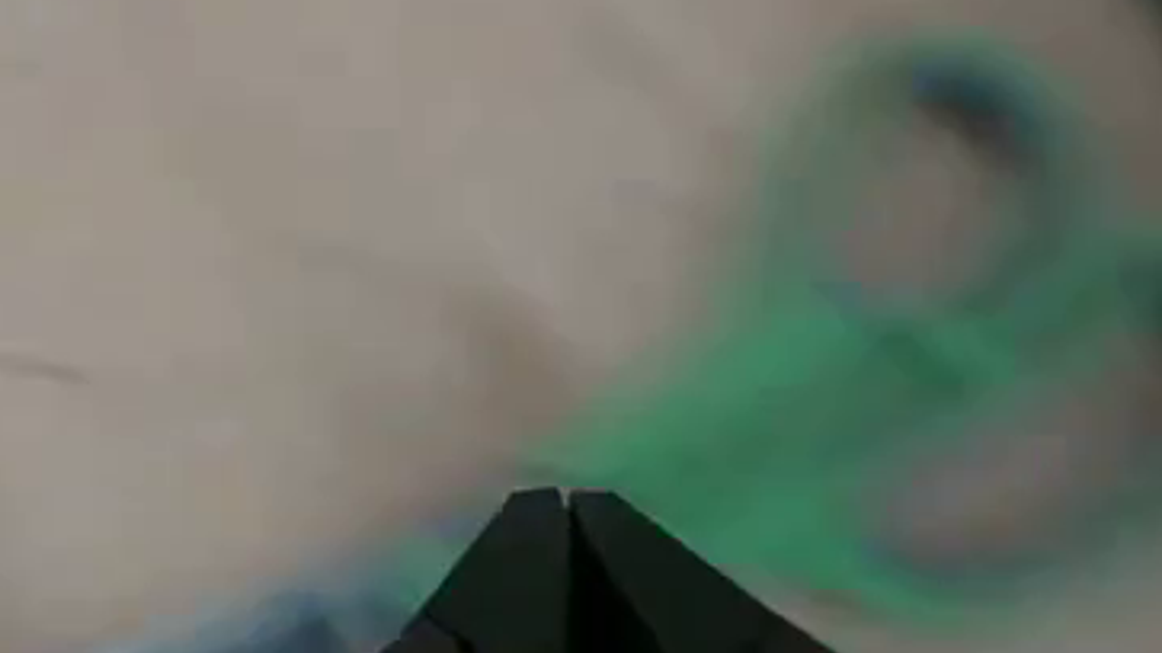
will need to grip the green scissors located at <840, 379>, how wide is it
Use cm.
6.4
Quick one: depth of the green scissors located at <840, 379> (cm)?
14.2
